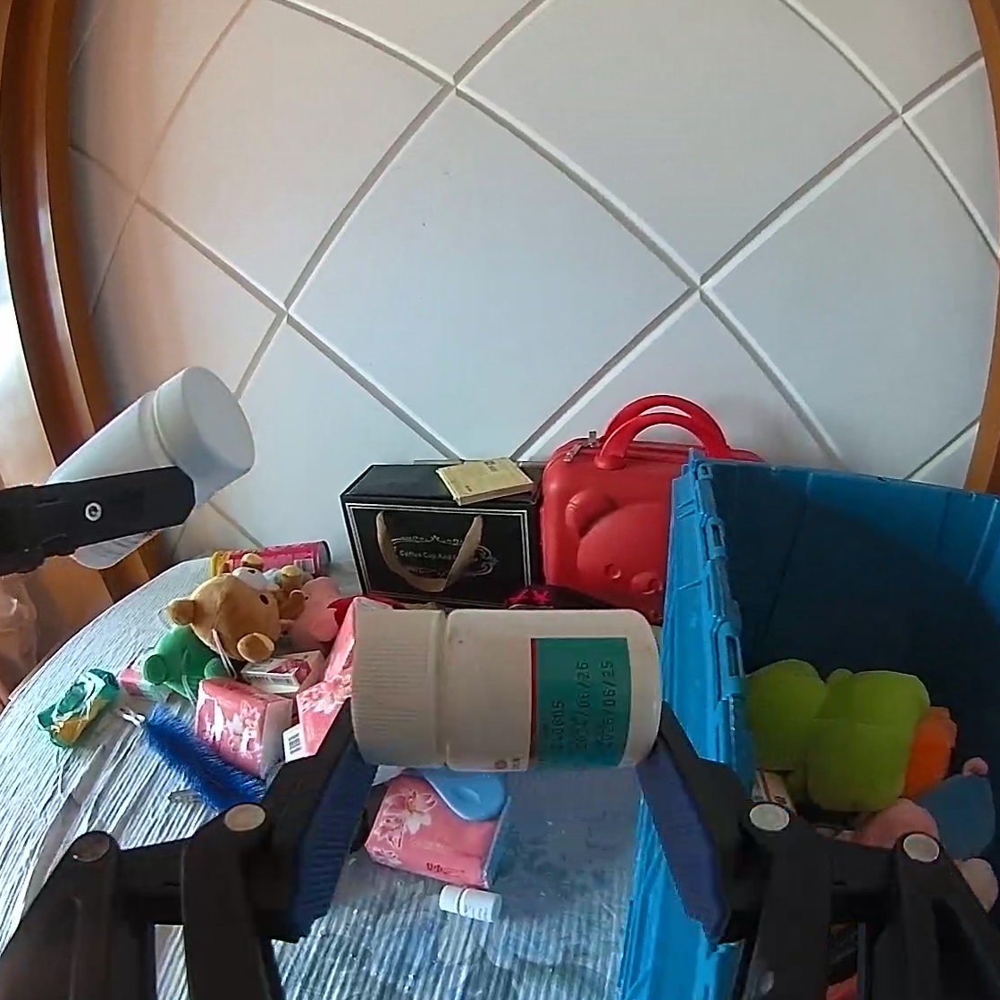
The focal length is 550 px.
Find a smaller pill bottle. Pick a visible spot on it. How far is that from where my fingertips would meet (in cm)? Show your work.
Where the fingertips would meet: pixel (506, 722), depth ~ 12.9 cm
Smaller pill bottle: pixel (508, 690), depth ~ 9.9 cm
Ahead = object depth - fingertip depth = 9.9 - 12.9 = -3.0 cm
Right of the fingertips ~ 0.0 cm
Down from the fingertips ~ -1.5 cm
Total distance = sqrt(ahead**2 + right**2 + down**2) = sqrt((-3.0)**2 + 0.0**2 + (-1.5)**2) = 3.4 cm
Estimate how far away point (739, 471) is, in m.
0.476
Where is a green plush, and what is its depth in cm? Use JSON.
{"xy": [834, 735], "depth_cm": 39.8}
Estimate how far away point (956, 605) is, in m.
0.460
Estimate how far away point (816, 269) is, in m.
0.546
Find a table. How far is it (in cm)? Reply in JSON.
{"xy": [83, 770], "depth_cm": 55.1}
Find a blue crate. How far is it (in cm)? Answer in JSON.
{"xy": [691, 681], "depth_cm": 27.5}
